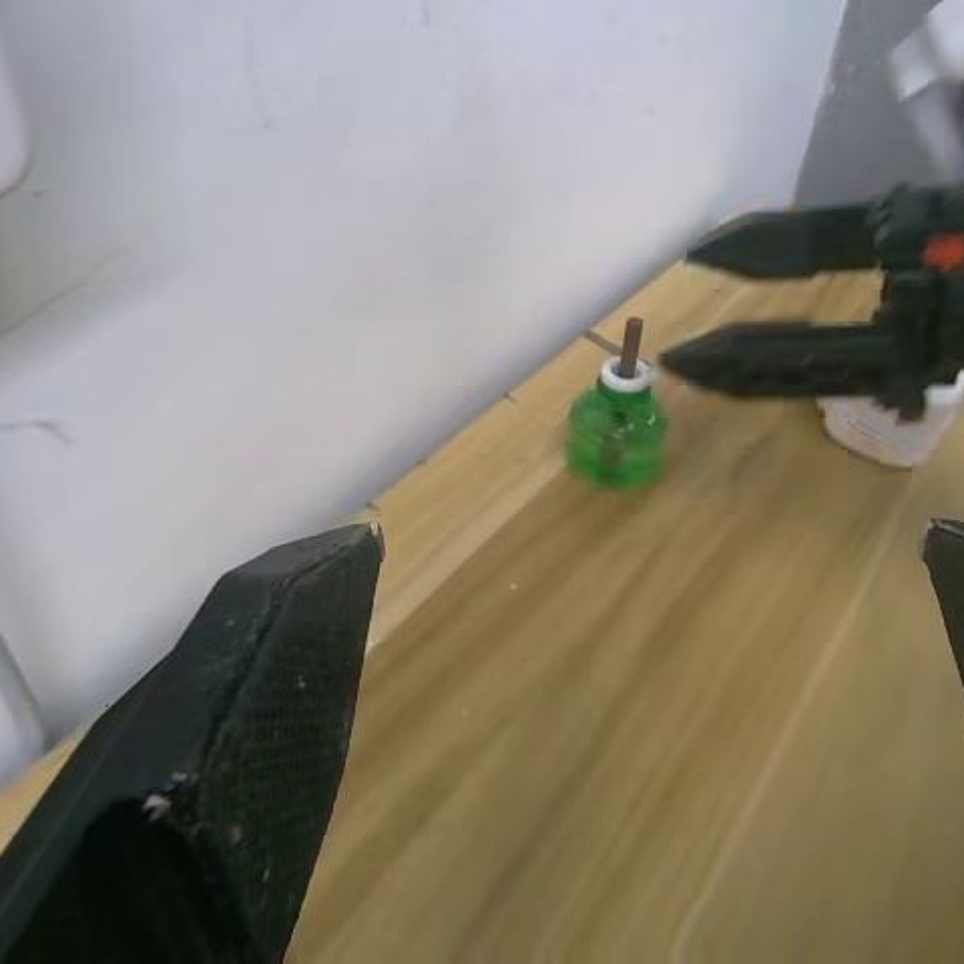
- How wide do my fingers need to spread to hold the green liquid bottle?
Options: 0.9 cm | 9.0 cm | 2.0 cm | 4.2 cm
- 4.2 cm
- Say the depth of the green liquid bottle.
Options: 34.6 cm | 18.0 cm
- 34.6 cm
